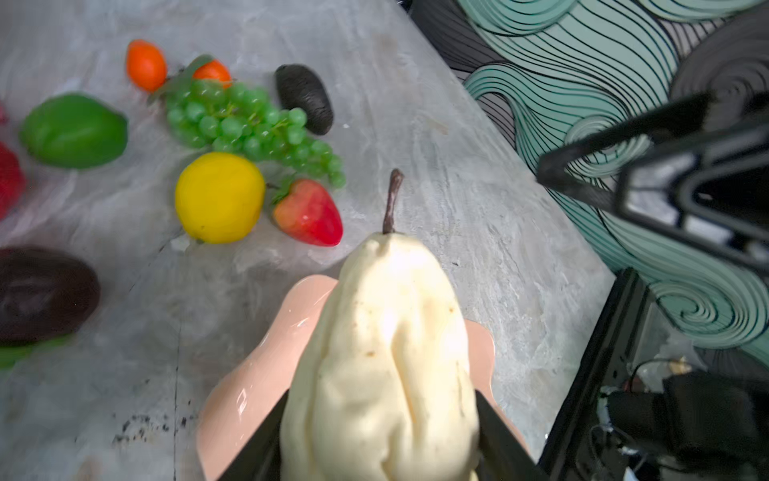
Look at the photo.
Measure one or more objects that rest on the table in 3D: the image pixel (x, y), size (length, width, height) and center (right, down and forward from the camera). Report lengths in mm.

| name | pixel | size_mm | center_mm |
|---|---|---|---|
| yellow round fruit | [220, 197] | [69, 62, 57] | [-147, -26, 245] |
| red fruit | [307, 213] | [68, 48, 49] | [-77, -17, 278] |

